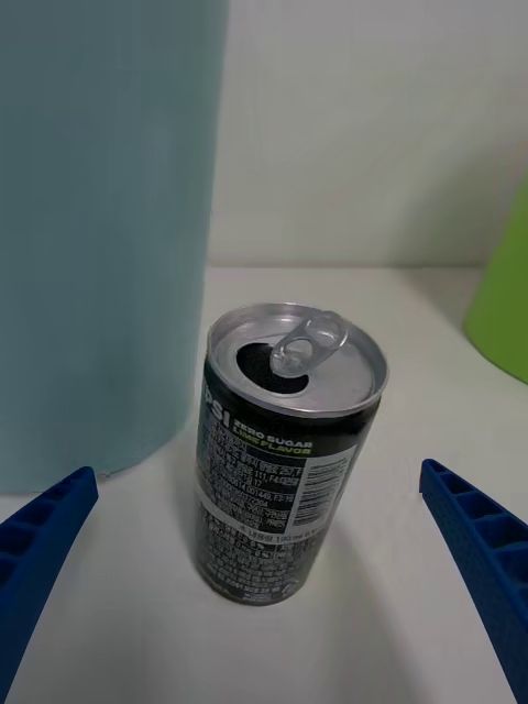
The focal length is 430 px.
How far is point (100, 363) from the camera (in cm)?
16.3
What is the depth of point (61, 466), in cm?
18.3
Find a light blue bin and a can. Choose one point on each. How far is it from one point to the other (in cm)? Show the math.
Light blue bin: pixel (99, 242), depth ≈ 13.5 cm
Can: pixel (285, 440), depth ≈ 10.7 cm
Offset in the image plane ≈ 8.0 cm
Depth offset = 13.5 - 10.7 = 2.8 cm
Total distance = sqrt(offset in the image plane^2 + depth offset^2) = sqrt(8.0^2 + 2.8^2) = 8.5 cm
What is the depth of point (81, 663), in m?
0.141
